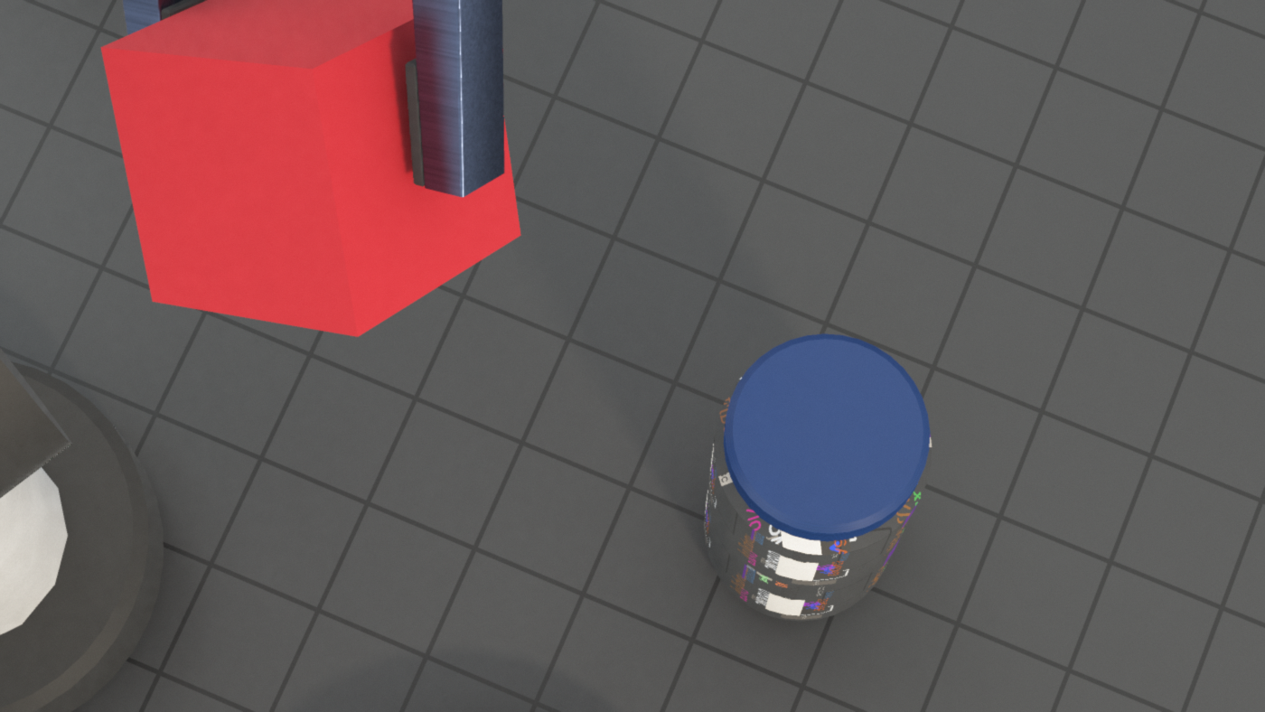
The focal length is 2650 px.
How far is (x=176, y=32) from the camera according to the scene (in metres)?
0.494

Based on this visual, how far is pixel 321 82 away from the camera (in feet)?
1.529

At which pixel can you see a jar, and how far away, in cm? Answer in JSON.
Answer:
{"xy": [814, 475], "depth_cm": 70.8}

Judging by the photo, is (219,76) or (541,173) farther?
(541,173)

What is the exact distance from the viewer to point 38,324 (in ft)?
2.827

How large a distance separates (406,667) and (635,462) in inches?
3.85

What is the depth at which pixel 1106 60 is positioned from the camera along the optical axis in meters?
0.885

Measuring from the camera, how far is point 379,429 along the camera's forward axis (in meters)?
0.853

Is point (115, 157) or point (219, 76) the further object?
point (115, 157)

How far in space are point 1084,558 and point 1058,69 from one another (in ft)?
0.544

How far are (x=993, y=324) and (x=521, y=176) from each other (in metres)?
0.162

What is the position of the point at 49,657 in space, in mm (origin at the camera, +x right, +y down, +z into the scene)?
(-176, 91, 798)

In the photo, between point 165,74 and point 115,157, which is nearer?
point 165,74

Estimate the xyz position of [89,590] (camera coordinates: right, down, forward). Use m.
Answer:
(-0.165, 0.071, 0.804)

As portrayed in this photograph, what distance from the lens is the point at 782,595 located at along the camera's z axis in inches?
31.18

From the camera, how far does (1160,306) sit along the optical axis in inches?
33.98

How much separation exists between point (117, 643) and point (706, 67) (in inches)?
10.63

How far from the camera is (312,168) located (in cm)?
47.3
